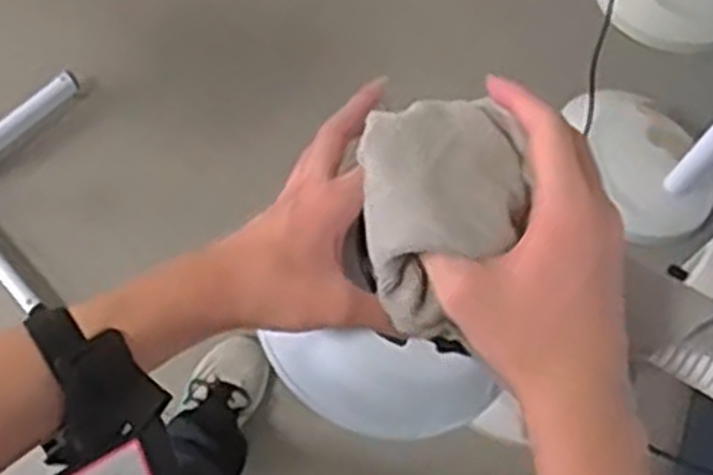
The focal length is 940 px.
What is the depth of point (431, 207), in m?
0.428
